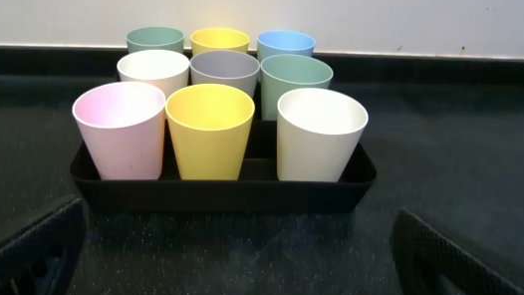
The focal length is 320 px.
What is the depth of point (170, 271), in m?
0.240
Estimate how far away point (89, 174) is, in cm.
28.4
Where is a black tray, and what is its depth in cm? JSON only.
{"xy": [262, 194], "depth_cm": 27.0}
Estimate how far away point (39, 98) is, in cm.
44.3
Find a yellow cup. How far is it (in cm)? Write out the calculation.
Position in the image: (209, 108)
Edge pixels: (208, 178), (210, 83)
Apparent size = √((210 − 208)² + (178 − 83)²) = 95 px
Real size ≈ 8.6 cm
Depth = focal length × real size / apparent size = 320 × 8.6 / 95 = 29.0 cm
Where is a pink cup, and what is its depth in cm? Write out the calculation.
Position in the image: (119, 110)
Edge pixels: (119, 83), (119, 178)
Apparent size = 178 − 83 = 95 px
Real size ≈ 8.5 cm
Depth = focal length × real size / apparent size = 320 × 8.5 / 95 = 28.6 cm
